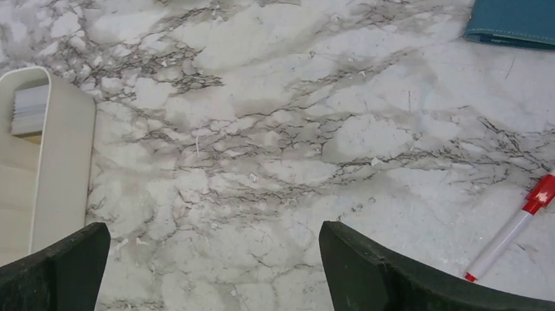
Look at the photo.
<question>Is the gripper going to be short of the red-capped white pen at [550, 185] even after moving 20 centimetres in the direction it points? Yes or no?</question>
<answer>No.</answer>
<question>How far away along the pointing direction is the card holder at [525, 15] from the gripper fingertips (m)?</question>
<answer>Around 0.214 metres.</answer>
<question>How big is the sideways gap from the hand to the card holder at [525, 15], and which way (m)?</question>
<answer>0.255 metres right.</answer>
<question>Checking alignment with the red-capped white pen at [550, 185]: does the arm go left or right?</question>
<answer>Right.</answer>
